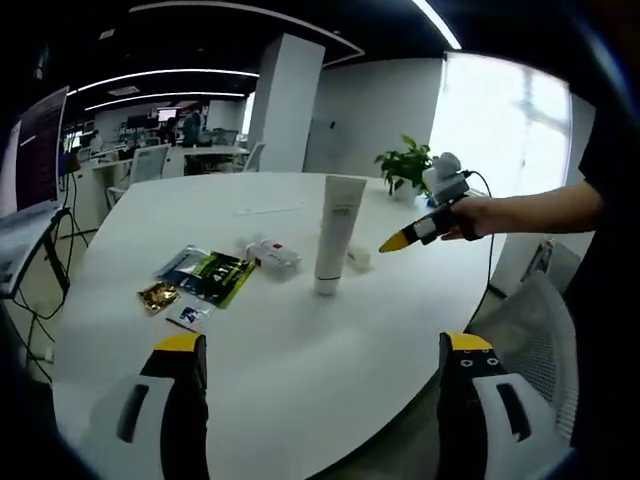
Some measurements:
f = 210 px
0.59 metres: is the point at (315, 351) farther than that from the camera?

no

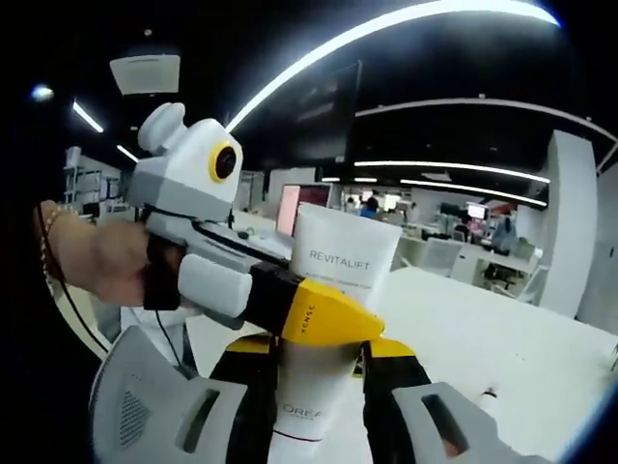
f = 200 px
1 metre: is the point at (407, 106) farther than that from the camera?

yes

